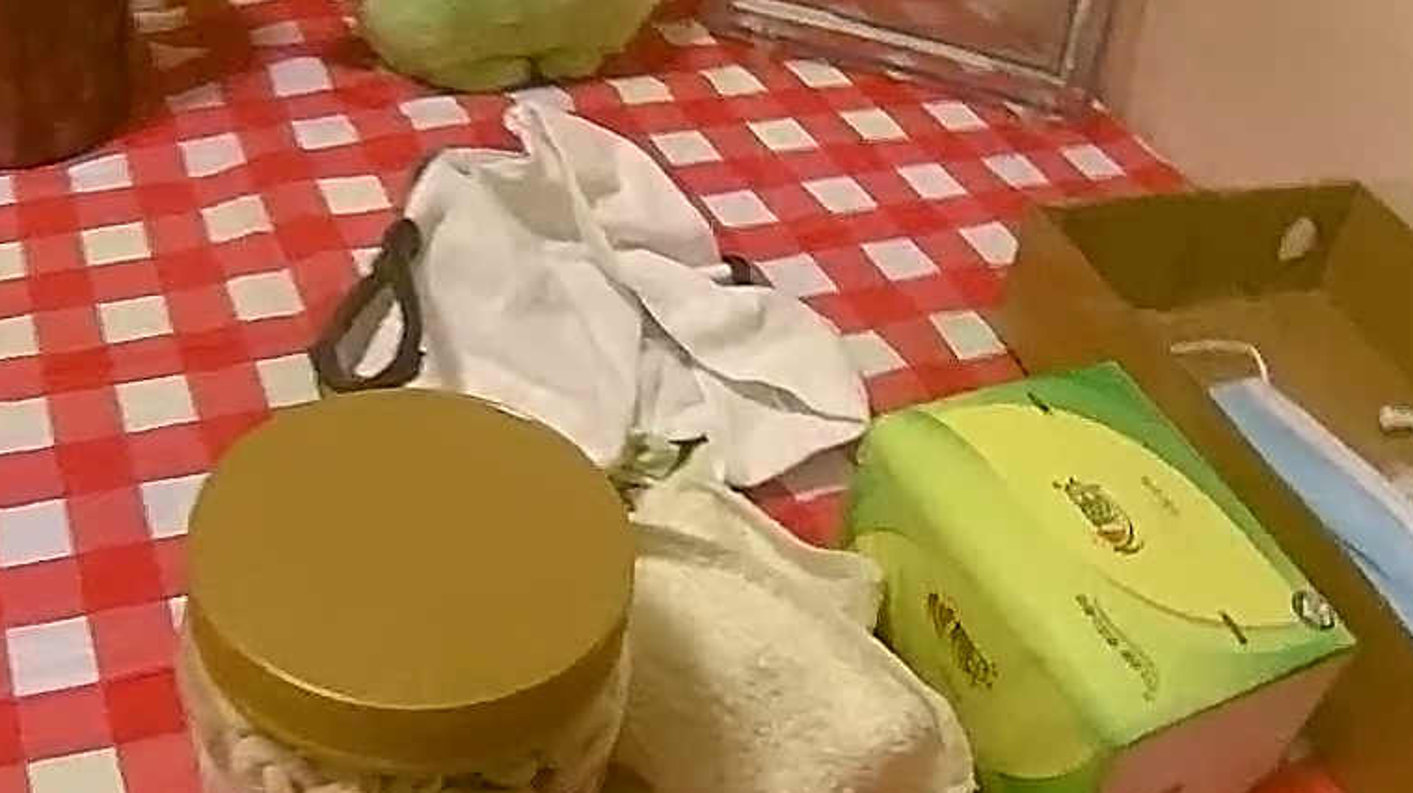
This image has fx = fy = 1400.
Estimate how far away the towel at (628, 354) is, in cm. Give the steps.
Real size ≈ 15.9 cm
Edges: (427, 164), (762, 481)
Apparent size = √((762 - 427)² + (481 - 164)²) = 461 px
Distance from the camera = focal length × real size / apparent size = 1400 × 15.9 / 461 = 48.3 cm
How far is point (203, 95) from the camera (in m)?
0.655
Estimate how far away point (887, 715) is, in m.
0.352
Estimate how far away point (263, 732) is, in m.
0.267
